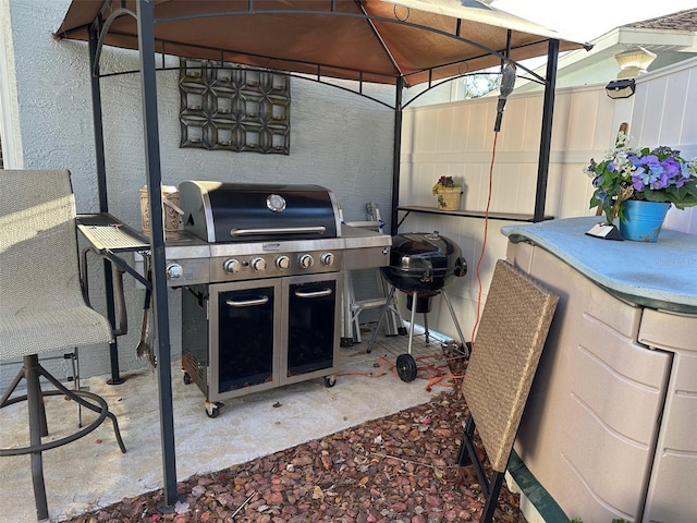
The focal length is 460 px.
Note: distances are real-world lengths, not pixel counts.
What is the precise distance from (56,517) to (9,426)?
95 cm

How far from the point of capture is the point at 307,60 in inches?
142

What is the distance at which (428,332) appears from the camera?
4.18 m

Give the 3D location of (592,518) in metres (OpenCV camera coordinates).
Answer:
(0.77, 0.80, 1.43)

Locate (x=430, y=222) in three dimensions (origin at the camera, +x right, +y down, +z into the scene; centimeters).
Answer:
(77, -36, 428)

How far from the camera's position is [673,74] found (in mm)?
2330

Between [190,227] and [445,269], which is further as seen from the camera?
[445,269]

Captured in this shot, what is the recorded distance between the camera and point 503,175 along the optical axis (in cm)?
359

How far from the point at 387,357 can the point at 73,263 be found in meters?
2.37

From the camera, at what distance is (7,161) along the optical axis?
286 centimetres

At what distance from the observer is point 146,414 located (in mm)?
2768

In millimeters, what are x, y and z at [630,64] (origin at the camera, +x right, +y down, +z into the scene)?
(1825, -1274, 2953)

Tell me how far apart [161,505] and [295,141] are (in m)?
2.85

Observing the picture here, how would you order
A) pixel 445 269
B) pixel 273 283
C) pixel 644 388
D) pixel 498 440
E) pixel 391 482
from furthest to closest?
pixel 445 269, pixel 273 283, pixel 391 482, pixel 498 440, pixel 644 388

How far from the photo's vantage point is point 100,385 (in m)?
3.12

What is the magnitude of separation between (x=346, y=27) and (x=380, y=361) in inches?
99.7

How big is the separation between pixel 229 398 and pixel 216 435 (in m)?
0.24

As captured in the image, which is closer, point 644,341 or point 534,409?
point 644,341

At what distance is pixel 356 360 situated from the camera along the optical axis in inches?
146

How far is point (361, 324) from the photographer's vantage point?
456 cm

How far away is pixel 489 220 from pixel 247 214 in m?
2.01

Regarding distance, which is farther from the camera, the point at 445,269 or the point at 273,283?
the point at 445,269

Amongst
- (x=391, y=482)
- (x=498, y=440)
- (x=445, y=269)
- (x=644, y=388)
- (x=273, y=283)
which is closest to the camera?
(x=644, y=388)
